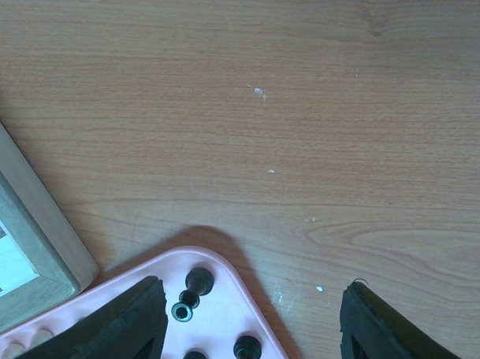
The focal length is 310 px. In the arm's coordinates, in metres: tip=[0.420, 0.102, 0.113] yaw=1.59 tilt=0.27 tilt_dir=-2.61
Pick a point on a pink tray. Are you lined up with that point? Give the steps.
Pink tray: pixel (228, 314)
Spot straight below the gripper: (278, 207)
Gap right in the image ~ -0.032 m
Gap up in the image ~ -0.077 m
Image right, in the arm's axes = (cos(yaw), sin(yaw)) = (cos(1.59), sin(1.59)) = (-0.019, 1.000)
Image up, in the arm's axes = (-sin(yaw), cos(yaw)) = (-1.000, -0.019)
Move = gap right * image right + gap up * image up = -0.032 * (-0.019, 1.000) + (-0.077) * (-1.000, -0.019) = (0.078, -0.031) m
Goal = tip + move = (0.420, 0.102) + (0.078, -0.031) = (0.498, 0.071) m
Length of the move = sqrt(0.078**2 + (-0.031)**2) = 0.084 m
Lined up (within 0.02 m)? 0.084 >= 0.02, so no
